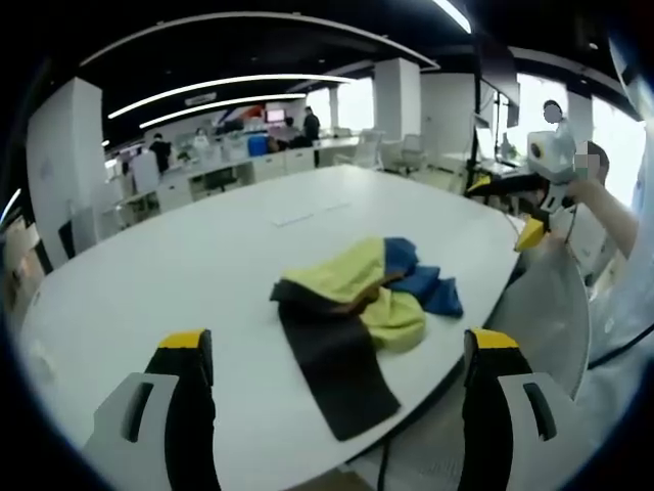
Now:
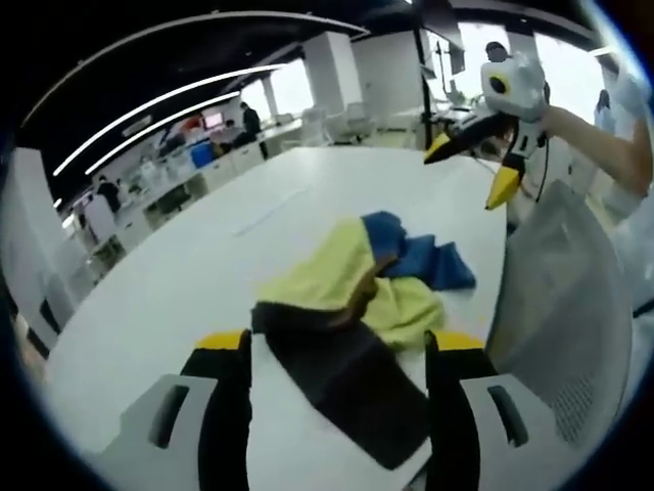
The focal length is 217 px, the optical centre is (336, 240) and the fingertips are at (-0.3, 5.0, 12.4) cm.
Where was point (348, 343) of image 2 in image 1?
[343, 328]
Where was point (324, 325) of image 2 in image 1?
[327, 310]
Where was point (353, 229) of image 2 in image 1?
[374, 246]
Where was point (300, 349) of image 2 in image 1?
[303, 322]
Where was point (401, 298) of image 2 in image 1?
[395, 306]
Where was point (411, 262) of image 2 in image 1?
[413, 283]
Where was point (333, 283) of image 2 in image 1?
[345, 282]
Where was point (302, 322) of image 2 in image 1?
[312, 303]
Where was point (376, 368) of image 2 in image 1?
[358, 353]
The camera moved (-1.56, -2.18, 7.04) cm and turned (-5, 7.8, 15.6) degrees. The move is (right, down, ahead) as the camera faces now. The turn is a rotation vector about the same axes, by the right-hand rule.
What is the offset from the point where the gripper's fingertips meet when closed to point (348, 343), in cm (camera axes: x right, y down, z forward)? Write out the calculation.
Same point in image 1: (343, 328)
Lens distortion: too large to triangulate
Estimated depth ≈ 23.4 cm
Right of the camera ≈ 1.5 cm
Down from the camera ≈ 12.0 cm
From the fingertips = (right, down, depth) - fingertips = (1.5, 12.0, 23.4) - (-0.3, 5.0, 12.4) = (1.8, 7.0, 11.0) cm
Would the fingertips close on that exact spot? no
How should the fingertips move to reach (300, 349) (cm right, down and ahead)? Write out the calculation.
Same point in image 1: (303, 322)
Lens distortion: too large to triangulate
Estimated depth ≈ 24.7 cm
Right of the camera ≈ -4.5 cm
Down from the camera ≈ 13.7 cm
From the fingertips = (right, down, depth) - fingertips = (-4.5, 13.7, 24.7) - (-0.3, 5.0, 12.4) = (-4.2, 8.7, 12.3) cm
Would the fingertips close on that exact spot? no
